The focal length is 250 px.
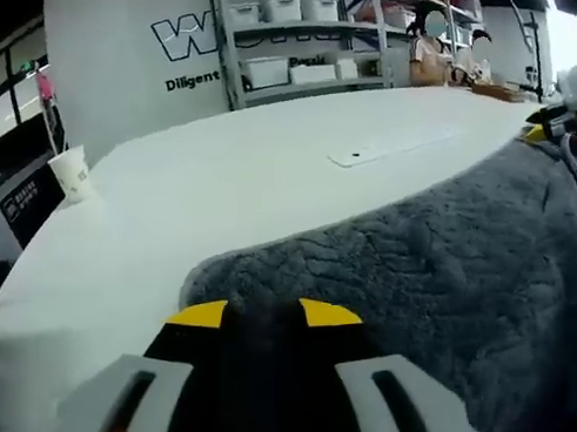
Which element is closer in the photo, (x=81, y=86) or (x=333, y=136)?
(x=333, y=136)

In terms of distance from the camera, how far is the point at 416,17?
1097 mm

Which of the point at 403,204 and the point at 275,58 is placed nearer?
the point at 403,204

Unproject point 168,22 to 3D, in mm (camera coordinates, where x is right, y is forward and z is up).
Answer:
(-1086, 1601, 1808)

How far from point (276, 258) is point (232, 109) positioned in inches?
93.72

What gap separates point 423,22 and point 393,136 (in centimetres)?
149.5

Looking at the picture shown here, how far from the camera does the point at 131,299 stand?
0.469 feet

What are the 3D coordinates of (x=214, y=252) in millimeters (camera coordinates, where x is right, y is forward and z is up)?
(-56, 183, -29)

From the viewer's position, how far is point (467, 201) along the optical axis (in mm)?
191

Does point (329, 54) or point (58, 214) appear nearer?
point (58, 214)

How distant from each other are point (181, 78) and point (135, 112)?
1.829 ft

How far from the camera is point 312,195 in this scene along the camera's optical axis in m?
0.241

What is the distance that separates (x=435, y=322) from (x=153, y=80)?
8.356ft

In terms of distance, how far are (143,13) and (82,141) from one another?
1400 millimetres

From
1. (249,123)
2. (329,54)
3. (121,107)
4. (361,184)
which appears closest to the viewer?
(361,184)

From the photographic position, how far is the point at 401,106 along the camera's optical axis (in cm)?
58.8

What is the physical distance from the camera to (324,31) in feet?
7.212

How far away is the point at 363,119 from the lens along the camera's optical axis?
481 millimetres

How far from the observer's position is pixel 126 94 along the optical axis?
176.2 centimetres

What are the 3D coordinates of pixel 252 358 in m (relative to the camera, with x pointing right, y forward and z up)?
(-0.015, 0.103, -0.068)

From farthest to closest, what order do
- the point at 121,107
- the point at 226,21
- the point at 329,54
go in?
1. the point at 329,54
2. the point at 121,107
3. the point at 226,21

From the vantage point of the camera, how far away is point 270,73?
6.266 feet

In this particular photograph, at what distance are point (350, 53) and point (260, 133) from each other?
2412 millimetres
